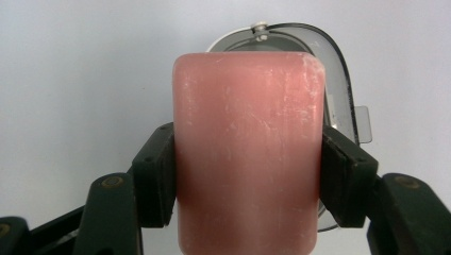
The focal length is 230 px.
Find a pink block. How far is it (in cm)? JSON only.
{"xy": [249, 94], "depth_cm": 7.4}
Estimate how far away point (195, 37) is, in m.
0.173
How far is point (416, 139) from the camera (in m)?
0.194
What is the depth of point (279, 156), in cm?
7.7
